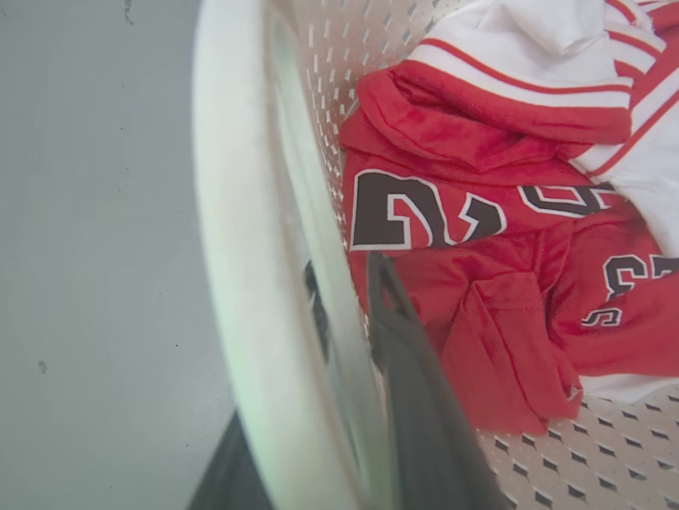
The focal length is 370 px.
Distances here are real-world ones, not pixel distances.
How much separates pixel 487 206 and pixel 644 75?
4.72 inches

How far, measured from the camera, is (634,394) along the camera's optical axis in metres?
0.206

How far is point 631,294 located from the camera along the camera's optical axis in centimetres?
20.0

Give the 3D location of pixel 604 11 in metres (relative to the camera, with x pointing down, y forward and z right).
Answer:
(-0.131, 0.182, 0.143)

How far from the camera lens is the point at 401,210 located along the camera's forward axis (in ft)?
0.735

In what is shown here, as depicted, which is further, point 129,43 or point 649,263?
point 129,43

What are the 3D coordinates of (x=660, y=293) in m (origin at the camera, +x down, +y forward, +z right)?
(0.022, 0.195, 0.180)

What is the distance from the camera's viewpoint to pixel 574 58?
7.27 inches

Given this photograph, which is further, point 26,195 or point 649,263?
point 26,195

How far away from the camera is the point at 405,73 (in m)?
0.201

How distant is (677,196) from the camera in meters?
0.191

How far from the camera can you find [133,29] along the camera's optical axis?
428mm

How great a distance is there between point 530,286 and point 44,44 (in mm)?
583

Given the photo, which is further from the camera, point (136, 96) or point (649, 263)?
point (136, 96)

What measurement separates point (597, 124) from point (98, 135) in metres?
0.488

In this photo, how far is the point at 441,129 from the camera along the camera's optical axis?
0.678ft

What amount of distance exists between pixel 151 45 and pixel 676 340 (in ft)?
1.825

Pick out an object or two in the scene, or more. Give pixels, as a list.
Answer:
- white handle [241, 230]
